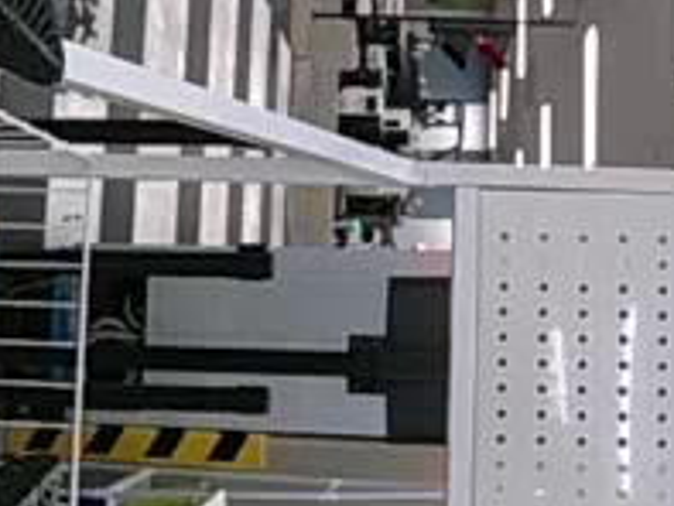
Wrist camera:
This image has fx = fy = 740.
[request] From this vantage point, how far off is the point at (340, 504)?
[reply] About 2.13 metres
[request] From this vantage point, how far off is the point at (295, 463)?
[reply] About 2.18 metres
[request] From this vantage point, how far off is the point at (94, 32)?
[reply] About 2.81 metres
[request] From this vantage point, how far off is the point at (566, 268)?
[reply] About 0.47 metres
